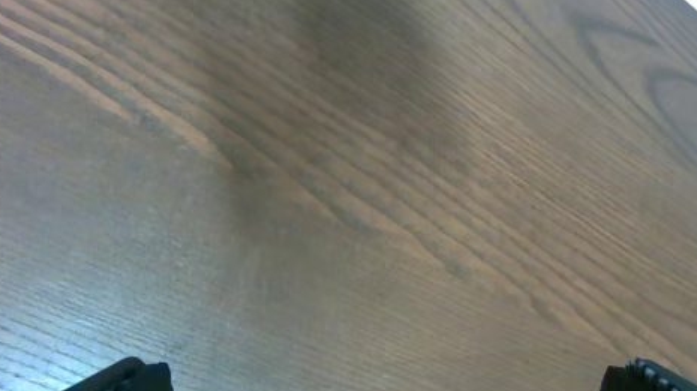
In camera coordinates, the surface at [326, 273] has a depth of 32.2 centimetres.
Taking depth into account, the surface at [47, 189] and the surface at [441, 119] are 25.4 centimetres apart.
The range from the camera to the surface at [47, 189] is 28.1 centimetres.
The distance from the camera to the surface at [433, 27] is 36.8 centimetres.
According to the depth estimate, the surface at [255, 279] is 30.8 centimetres from the camera.
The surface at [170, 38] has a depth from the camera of 31.0 centimetres.
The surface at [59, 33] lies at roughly 29.2 centimetres from the camera.
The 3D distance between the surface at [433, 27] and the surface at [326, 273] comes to 20.0 centimetres.
